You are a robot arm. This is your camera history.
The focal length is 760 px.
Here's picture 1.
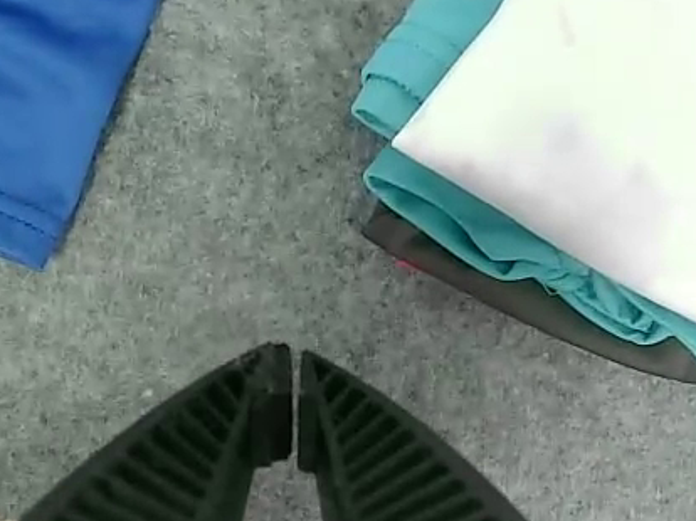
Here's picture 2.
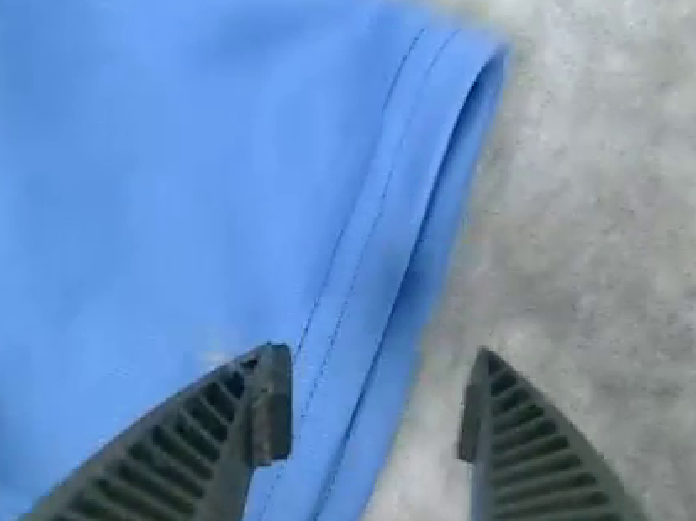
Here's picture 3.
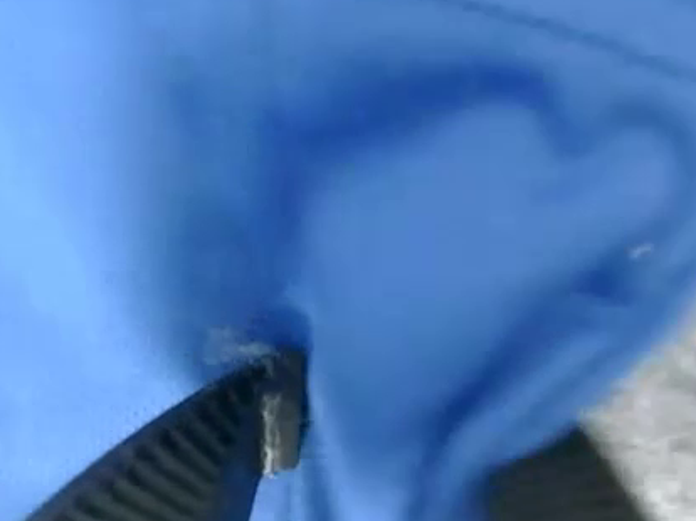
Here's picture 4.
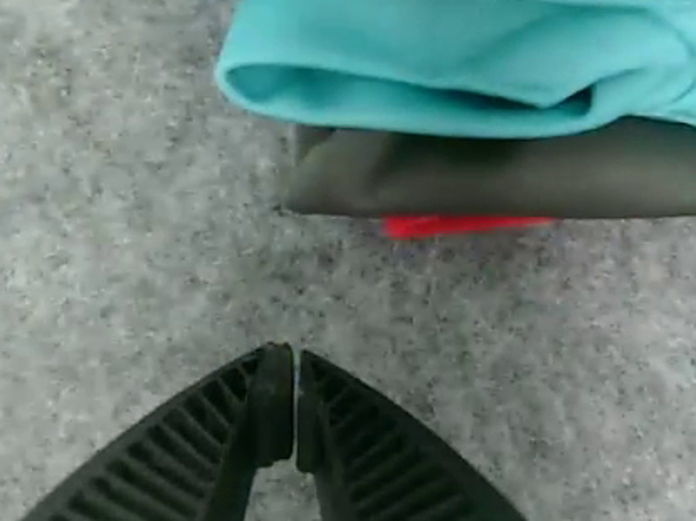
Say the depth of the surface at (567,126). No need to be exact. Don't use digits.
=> ten centimetres
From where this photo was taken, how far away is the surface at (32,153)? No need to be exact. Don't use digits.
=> fourteen centimetres
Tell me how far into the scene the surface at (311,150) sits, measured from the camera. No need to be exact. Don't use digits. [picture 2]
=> twenty-one centimetres
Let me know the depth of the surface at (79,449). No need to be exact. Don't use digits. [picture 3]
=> thirteen centimetres
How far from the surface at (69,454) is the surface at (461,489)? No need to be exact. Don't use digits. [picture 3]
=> seven centimetres
